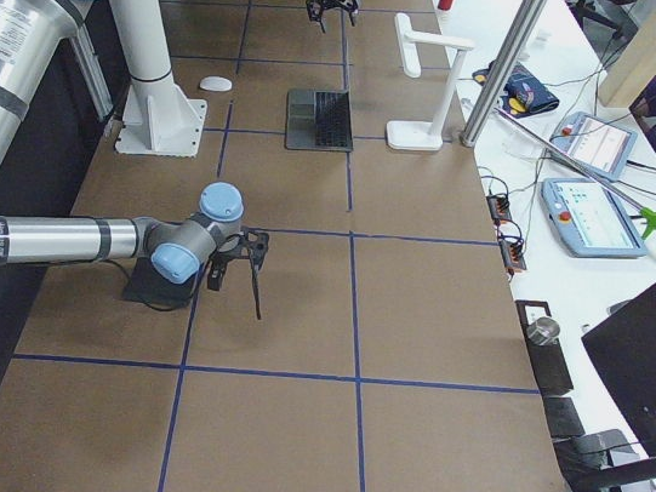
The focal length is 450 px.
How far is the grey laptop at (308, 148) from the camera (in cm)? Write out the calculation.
True size ≈ 14.4 cm
Edges: (286, 148), (331, 149)
Apparent size = √((331 − 286)² + (149 − 148)²) = 45 px
Distance from the camera = focal length × true size / apparent size = 450 × 14.4 / 45 = 144.0 cm
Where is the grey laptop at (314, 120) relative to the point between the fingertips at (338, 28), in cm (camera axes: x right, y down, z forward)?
-5.1, 21.7, 18.9
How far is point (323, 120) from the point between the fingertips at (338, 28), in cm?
29.0
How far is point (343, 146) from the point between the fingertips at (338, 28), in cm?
34.4
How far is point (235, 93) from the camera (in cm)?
159.0
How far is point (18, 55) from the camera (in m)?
0.535
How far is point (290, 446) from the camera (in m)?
0.928
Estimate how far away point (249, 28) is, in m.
1.836
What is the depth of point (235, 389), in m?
0.994
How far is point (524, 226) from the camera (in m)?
1.366
